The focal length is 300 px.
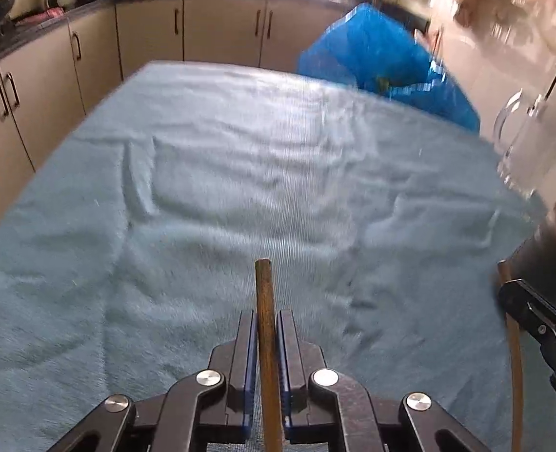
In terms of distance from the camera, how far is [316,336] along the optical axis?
0.18 metres

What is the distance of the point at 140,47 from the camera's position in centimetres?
117.5

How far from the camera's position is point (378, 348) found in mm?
180

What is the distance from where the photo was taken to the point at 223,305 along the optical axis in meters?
0.18

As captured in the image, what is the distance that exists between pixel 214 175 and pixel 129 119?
0.15 meters

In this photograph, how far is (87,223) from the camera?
0.20 meters

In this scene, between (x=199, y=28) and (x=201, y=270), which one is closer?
(x=201, y=270)

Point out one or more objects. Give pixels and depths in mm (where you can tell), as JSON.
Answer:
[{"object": "wooden chopstick", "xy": [265, 286], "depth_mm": 117}, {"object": "blue plastic bag", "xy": [382, 57], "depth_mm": 620}, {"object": "clear glass mug", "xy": [524, 140]}, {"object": "light blue cloth", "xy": [221, 188], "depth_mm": 251}]

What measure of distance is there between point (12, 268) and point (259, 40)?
1333mm

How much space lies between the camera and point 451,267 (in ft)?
0.78

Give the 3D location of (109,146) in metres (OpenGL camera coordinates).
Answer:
(-0.175, 0.086, -0.270)

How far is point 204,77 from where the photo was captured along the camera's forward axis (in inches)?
15.82

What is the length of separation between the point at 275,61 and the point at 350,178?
3.925 ft

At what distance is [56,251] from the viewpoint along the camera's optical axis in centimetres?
18.3

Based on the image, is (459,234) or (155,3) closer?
(459,234)

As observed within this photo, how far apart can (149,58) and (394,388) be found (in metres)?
1.59

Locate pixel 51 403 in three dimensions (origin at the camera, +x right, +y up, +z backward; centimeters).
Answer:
(-13.5, -10.4, -11.6)

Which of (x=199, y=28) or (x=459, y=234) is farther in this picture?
(x=199, y=28)
